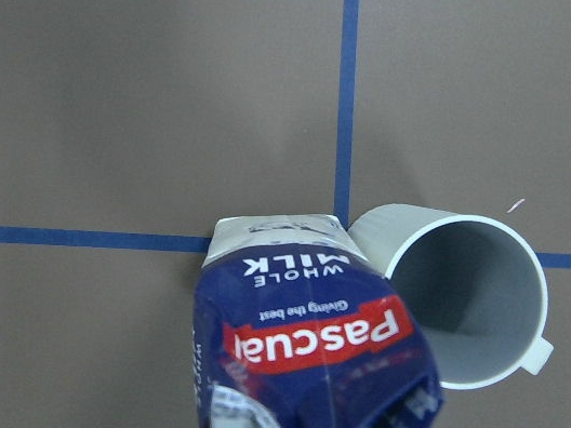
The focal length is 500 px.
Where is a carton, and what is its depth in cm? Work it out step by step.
Location: (309, 340)
Edge pixels: (194, 321), (413, 321)
Size in the image = 413 - 194 = 219 px
Actual size: about 7.6 cm
Depth = focal length * actual size / size in the image = 500 * 7.6 / 219 = 17.4 cm
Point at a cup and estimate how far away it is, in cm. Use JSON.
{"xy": [463, 297], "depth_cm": 31.0}
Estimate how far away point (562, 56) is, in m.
0.343
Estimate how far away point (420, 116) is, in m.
0.334
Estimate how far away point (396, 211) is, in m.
0.298
